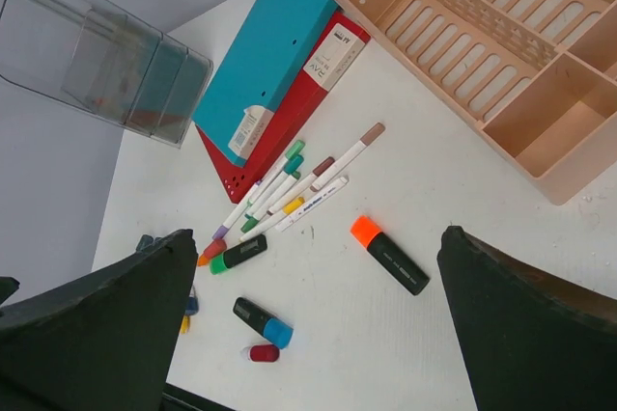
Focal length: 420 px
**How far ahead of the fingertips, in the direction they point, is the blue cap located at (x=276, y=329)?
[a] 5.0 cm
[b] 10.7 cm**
b

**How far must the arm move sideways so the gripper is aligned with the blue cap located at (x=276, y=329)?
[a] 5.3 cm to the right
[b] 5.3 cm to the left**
b

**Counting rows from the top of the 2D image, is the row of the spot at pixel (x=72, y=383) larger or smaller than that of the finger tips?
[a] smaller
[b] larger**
b

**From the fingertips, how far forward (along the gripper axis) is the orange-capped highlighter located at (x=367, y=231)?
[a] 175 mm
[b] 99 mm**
a

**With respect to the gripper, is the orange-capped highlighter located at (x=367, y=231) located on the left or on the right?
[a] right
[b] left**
a

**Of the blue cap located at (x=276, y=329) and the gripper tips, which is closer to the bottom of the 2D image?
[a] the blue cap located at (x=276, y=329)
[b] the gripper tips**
a

